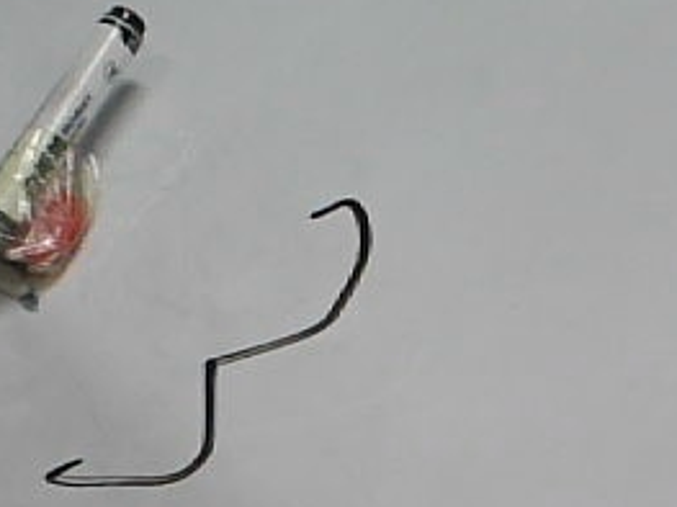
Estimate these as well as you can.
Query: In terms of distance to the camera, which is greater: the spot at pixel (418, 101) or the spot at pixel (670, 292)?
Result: spot at pixel (418, 101)
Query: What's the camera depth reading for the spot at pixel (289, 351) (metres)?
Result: 0.335
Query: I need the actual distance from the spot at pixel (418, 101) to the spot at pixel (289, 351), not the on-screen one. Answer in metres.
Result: 0.088
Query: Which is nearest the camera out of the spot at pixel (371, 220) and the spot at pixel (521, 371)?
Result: spot at pixel (521, 371)
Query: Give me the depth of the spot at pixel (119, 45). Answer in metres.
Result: 0.401
